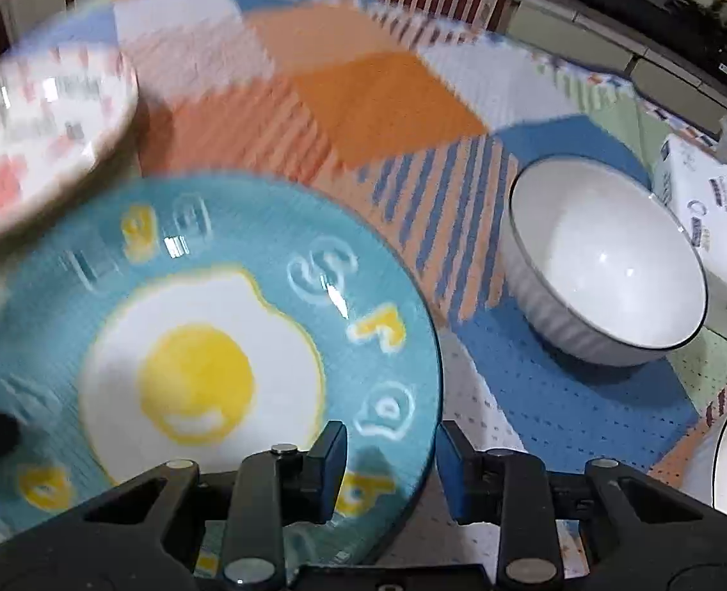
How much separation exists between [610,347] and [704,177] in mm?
198

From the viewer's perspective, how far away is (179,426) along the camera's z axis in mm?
178

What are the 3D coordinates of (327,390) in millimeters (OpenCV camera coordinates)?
(-15, 39, 195)

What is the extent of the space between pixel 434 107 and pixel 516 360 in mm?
210

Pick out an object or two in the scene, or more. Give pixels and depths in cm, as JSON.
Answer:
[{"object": "bowl", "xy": [607, 266], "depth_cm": 25.4}, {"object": "tissue pack", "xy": [722, 202], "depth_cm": 25.4}]

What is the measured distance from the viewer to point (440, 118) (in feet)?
1.109

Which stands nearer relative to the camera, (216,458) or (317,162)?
(216,458)

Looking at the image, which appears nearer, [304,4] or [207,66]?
[207,66]

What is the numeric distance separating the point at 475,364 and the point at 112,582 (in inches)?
8.12

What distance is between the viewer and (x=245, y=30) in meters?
0.382

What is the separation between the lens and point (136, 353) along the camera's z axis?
0.622ft

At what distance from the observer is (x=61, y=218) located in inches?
9.82

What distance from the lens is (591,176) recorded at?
0.244m

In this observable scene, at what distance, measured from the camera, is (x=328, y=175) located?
11.43 inches

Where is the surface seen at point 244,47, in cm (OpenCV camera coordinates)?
(-10.4, -21.5, 36.5)

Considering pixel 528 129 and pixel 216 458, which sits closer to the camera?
pixel 216 458

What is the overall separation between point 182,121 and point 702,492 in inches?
14.73

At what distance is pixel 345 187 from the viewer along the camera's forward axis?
286 millimetres
